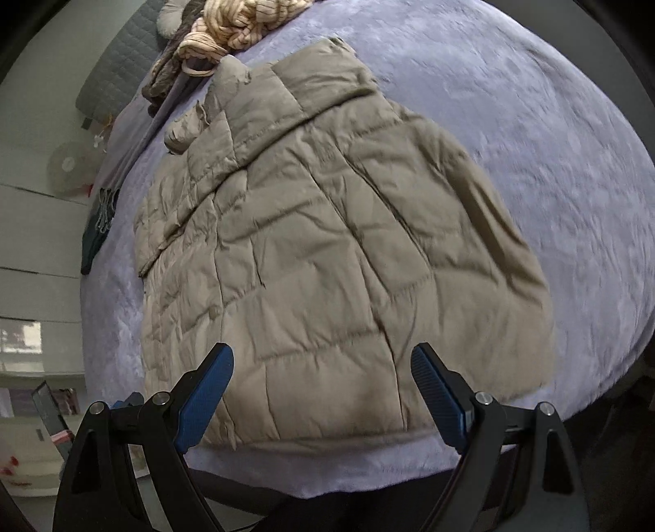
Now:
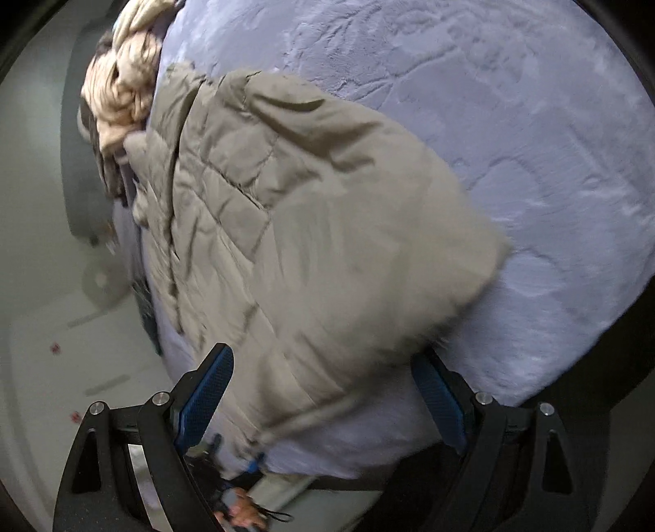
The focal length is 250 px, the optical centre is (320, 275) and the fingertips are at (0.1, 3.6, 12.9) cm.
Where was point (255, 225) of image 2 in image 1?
[413, 268]
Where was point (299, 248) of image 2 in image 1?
[467, 318]
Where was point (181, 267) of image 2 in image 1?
[216, 222]
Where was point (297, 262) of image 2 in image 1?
[459, 327]
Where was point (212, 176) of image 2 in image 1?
[363, 188]
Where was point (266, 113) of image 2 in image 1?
[480, 207]
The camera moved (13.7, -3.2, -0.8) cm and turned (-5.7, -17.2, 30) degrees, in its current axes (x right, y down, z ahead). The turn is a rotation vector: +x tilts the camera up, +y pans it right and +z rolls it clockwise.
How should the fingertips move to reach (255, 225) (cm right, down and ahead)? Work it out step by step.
Same point in image 1: (413, 268)
Lens distortion: small
Without the rotation = (413, 268) rotated by (5.7, 17.2, -30) degrees = (484, 164)
Disparity in x = 484 − 255 = 229 px
Pixels from centre = 484 − 320 = 164 px
Depth = (focal length × move right − pixels from centre × move ahead) / disparity = (250 × 13.7 − 164 × (-0.8)) / 229 = (3425 − (-131.2)) / 229 = 3556.2 / 229 = 15.5 cm
Right of the camera ≈ -4.2 cm
Down from the camera ≈ -3.2 cm
From the fingertips = (right, down, depth) − fingertips = (-4.2, -3.2, 15.5) − (0.1, 3.6, 12.9) = (-4.3, -6.8, 2.6) cm
Is that point where the fingertips would close? no
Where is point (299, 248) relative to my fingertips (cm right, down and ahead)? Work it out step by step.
Same point in image 1: (467, 318)
Lens distortion: too large to triangulate
Depth by eye ≈ 11.7 cm
Right of the camera = (x − centre x) × depth / focal length = (299 − 320) × 11.7 / 250 = -1.0 cm
Down from the camera = (y − centre y) × depth / focal length = (248 − 275) × 11.7 / 250 = -1.3 cm
From the fingertips = (right, down, depth) − fingertips = (-1.0, -1.3, 11.7) − (0.1, 3.6, 12.9) = (-1.1, -4.9, -1.2) cm
Is that point where the fingertips would close? no
